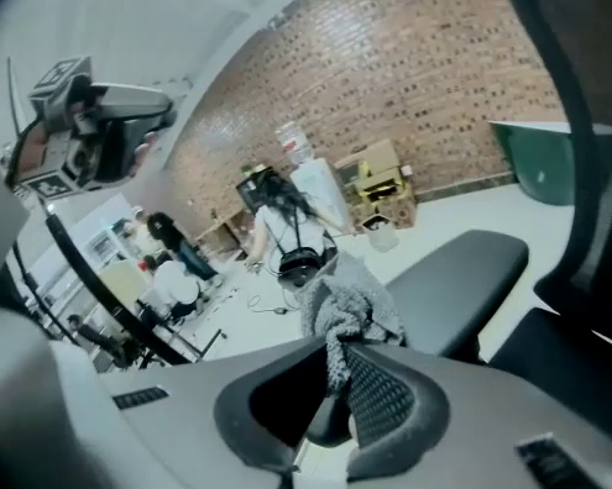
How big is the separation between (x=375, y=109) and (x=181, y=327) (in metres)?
3.811

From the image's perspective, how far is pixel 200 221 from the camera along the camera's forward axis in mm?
4421

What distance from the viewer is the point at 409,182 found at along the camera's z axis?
5.606 ft

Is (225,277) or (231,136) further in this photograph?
(225,277)

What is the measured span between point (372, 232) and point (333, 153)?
3.583ft

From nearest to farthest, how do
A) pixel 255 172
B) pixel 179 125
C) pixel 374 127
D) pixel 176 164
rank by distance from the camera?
pixel 374 127 → pixel 255 172 → pixel 179 125 → pixel 176 164

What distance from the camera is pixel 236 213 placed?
10.586 feet

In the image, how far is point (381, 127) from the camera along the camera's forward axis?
5.091 ft

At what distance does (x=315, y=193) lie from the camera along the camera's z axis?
194.9 cm

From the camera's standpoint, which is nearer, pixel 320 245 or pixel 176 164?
pixel 320 245

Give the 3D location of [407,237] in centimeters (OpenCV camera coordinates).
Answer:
(87.7, -6.2, 146.8)

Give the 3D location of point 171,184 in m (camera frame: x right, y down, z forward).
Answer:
(-3.377, -1.467, 4.146)

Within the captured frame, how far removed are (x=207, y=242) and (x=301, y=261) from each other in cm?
433.4

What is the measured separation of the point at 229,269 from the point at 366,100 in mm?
3386

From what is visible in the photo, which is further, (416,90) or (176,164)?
(176,164)

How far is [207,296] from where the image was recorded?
2779 millimetres

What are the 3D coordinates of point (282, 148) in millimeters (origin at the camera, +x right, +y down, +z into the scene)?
(-317, -1195, 2214)

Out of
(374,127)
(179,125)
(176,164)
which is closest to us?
(374,127)

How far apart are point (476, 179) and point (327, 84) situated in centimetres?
176.7

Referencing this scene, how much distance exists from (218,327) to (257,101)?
2673mm

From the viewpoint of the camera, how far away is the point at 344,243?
1961 millimetres

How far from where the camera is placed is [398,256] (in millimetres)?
1354

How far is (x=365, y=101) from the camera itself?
1471mm
